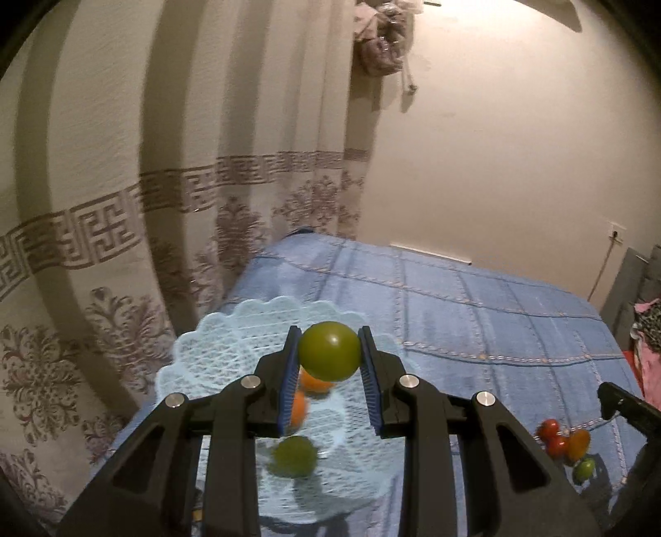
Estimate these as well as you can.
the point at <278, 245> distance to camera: 47.9 centimetres
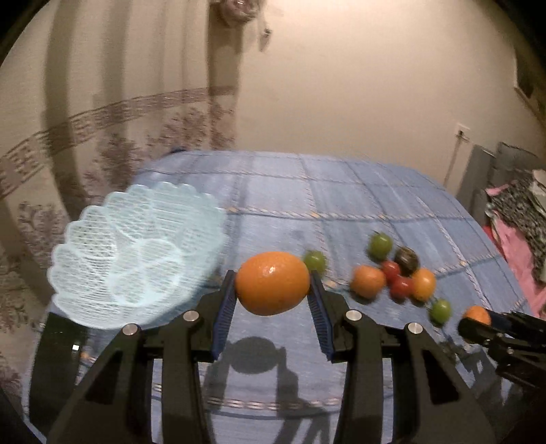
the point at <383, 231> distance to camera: 30.3 centimetres
